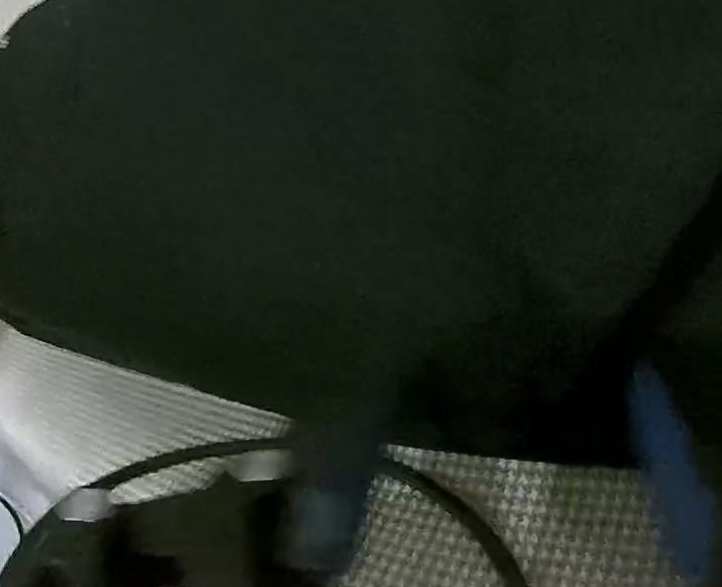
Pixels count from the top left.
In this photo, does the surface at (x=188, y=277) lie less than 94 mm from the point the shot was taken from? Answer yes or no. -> no
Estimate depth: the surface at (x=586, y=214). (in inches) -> roughly 4.8 in
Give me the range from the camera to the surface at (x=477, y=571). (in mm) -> roughly 132 mm
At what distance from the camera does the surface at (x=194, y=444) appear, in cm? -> roughly 19.8 cm
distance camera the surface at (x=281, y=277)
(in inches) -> roughly 6.8 in
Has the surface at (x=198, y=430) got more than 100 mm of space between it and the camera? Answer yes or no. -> yes
